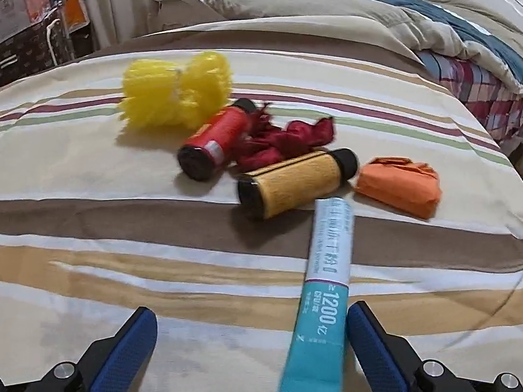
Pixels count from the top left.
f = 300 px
Question: At which pixel can you see the striped tablecloth, and how far away, in m?
Answer: (5, 207), 0.153 m

Question: Can you see a teal tube? True or false?
Answer: True

Question: Where in the image can you see the red bottle?
Answer: (215, 139)

